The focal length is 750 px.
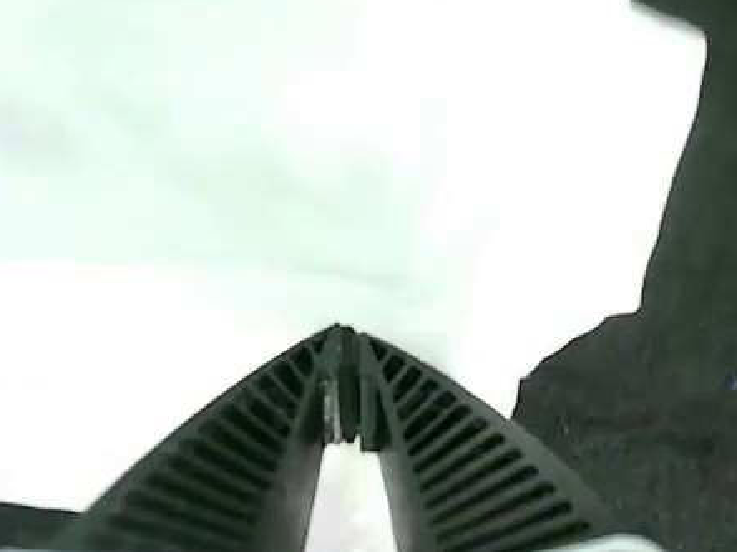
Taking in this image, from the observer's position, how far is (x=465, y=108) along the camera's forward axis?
144 mm

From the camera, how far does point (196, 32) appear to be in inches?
5.59

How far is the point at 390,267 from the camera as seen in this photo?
15.7cm

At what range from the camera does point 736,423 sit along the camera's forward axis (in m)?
0.166

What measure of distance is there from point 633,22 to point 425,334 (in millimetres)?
74

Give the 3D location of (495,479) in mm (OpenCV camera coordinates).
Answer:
(16, 25, 95)

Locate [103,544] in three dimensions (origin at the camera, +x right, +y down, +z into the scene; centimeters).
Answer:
(-2.9, 3.0, 8.7)

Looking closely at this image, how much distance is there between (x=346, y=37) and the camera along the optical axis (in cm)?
14.0

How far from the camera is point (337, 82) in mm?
143

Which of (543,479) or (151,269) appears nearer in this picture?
(543,479)

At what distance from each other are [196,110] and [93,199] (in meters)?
0.030

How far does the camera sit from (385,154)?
0.148 m

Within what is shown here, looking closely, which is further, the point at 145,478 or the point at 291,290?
the point at 291,290

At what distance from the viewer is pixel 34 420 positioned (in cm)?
17.7

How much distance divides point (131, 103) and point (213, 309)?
0.046 metres

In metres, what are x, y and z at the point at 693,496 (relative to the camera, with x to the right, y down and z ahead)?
(0.073, 0.050, 0.174)

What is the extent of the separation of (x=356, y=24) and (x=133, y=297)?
75 millimetres

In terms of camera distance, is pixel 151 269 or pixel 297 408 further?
pixel 151 269

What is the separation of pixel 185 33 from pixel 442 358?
8.5 cm

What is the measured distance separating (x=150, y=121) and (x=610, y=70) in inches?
3.54

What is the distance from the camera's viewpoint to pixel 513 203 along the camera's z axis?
15.0 centimetres
